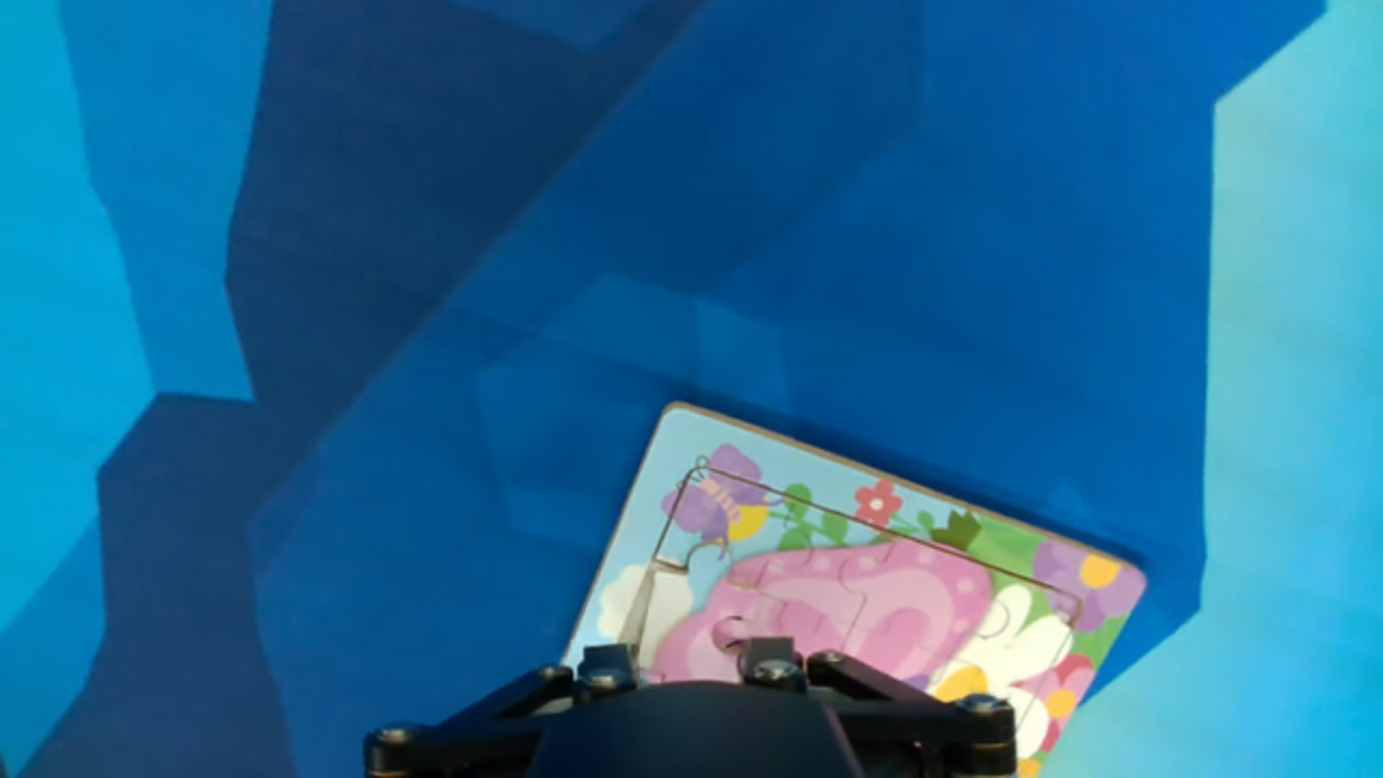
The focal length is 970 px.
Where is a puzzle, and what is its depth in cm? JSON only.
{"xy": [781, 543], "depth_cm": 27.3}
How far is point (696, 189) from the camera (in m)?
0.24
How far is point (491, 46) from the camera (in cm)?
23.0
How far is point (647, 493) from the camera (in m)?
0.27
